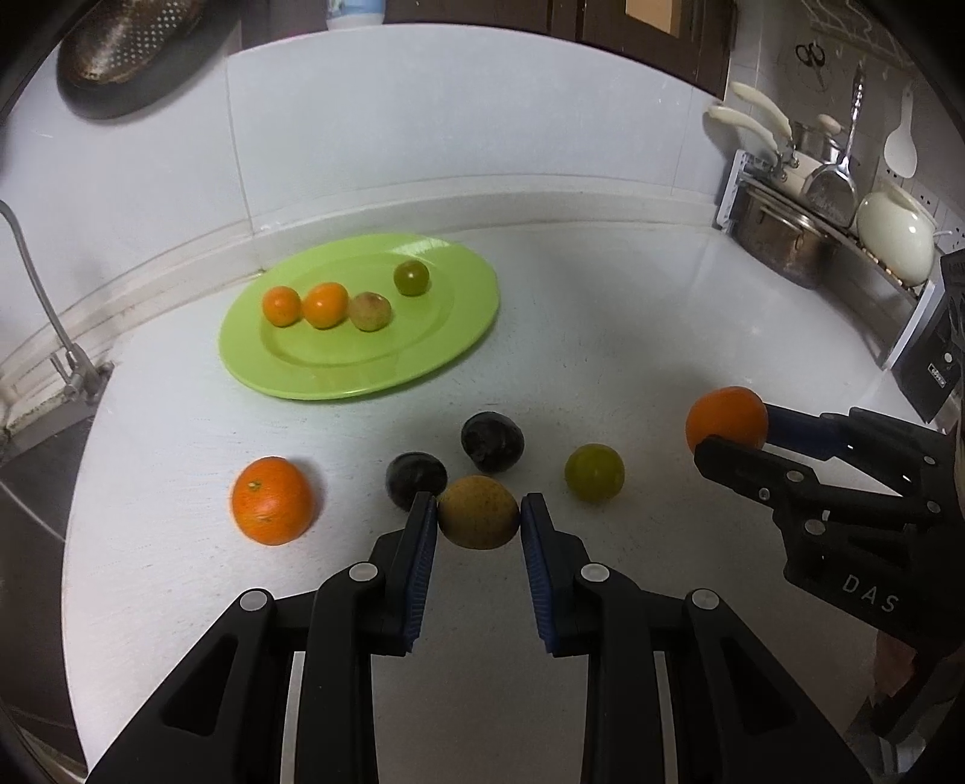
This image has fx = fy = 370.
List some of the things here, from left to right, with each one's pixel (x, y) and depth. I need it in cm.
black plum: [409, 474], 15.6 cm
green round fruit: [411, 277], 26.5 cm
green plate: [426, 332], 24.3 cm
black plum: [494, 443], 16.9 cm
green round fruit: [594, 473], 16.1 cm

